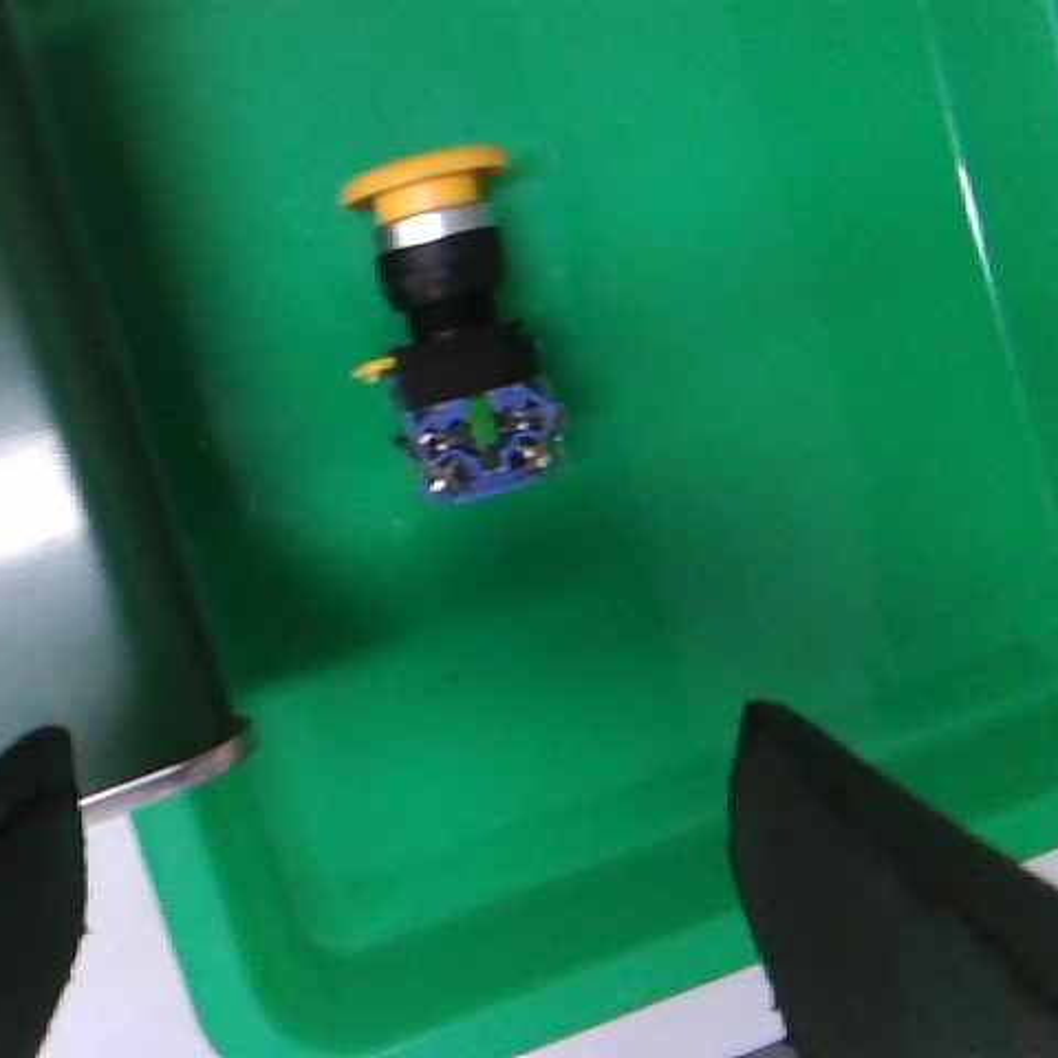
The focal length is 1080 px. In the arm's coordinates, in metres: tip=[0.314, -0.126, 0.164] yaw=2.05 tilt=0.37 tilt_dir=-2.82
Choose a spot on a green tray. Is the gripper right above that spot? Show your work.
Green tray: at (759, 331)
Going straight down, the gripper lands at: (382, 637)
Offset right in the image ~ 0.096 m
Offset up in the image ~ 0.074 m
Image right, in the arm's axes = (cos(yaw), sin(yaw)) = (cos(2.05), sin(2.05)) = (-0.461, 0.887)
Image up, in the arm's axes = (-sin(yaw), cos(yaw)) = (-0.887, -0.461)
Move = offset right * image right + offset up * image up = 0.096 * (-0.461, 0.887) + 0.074 * (-0.887, -0.461) = (-0.110, 0.051) m
New position = tip + move = (0.314, -0.126) + (-0.110, 0.051) = (0.204, -0.075) m
Length of the move = sqrt((-0.110)**2 + 0.051**2) = 0.121 m
Lined up (within 0.02 m)? 0.121 >= 0.02, so no
